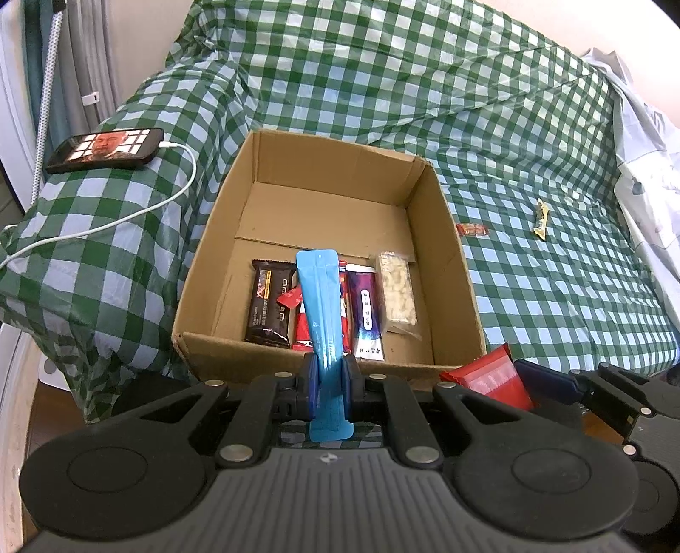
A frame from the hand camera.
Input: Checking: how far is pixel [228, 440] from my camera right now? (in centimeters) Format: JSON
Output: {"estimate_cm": 6.2}
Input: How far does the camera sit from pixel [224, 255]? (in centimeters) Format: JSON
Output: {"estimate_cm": 37.3}
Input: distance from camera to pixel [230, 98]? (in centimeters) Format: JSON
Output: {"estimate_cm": 52.7}
